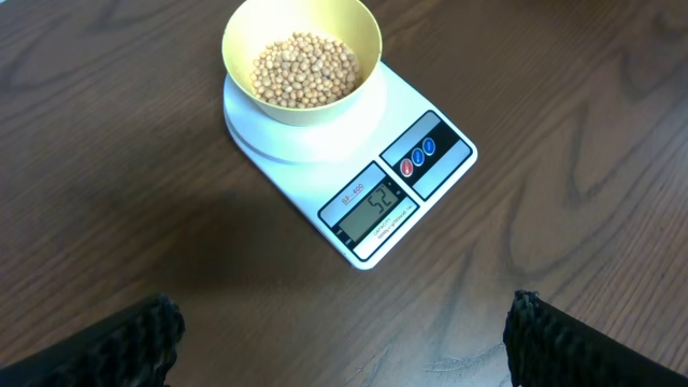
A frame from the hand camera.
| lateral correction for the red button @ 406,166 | Right |
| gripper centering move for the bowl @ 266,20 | Left 6.7 cm, then up 7.4 cm |
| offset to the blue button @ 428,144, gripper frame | Right 7.1 cm, then down 2.3 cm, then forward 22.2 cm |
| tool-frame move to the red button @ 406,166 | Right 5.2 cm, then down 3.7 cm, then forward 20.8 cm |
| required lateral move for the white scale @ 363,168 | Right |
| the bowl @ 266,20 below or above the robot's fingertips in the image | Above |
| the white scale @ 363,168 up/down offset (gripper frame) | Down 3.8 cm |
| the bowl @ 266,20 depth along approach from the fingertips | 25.3 cm |
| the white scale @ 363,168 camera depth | 29.4 cm |
